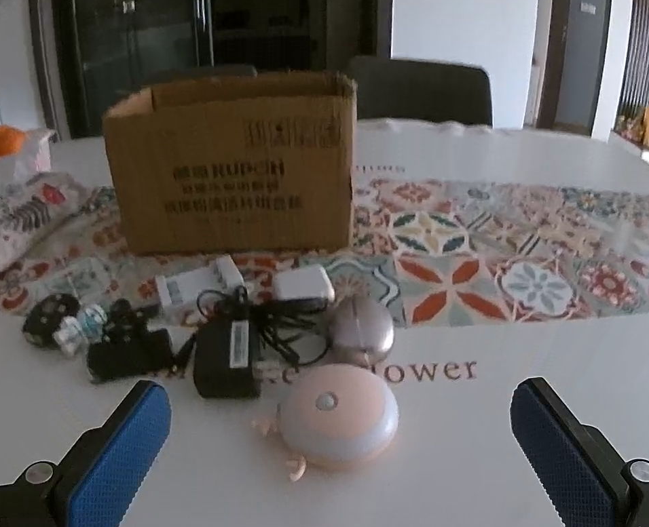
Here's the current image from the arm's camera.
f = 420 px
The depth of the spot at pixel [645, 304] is 0.33 meters.
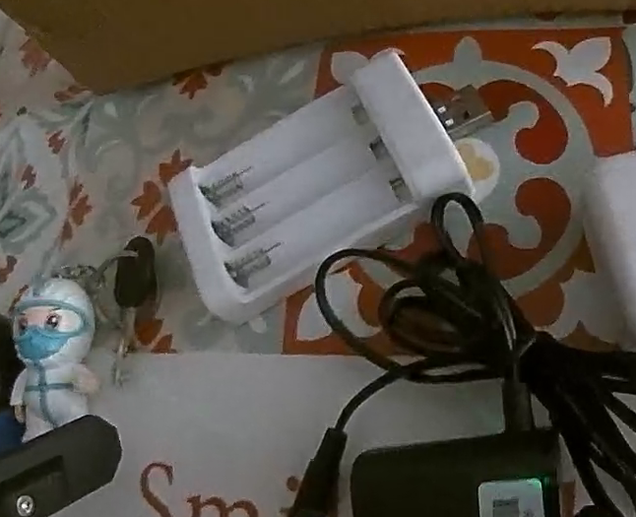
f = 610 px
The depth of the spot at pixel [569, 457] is 0.11 meters.
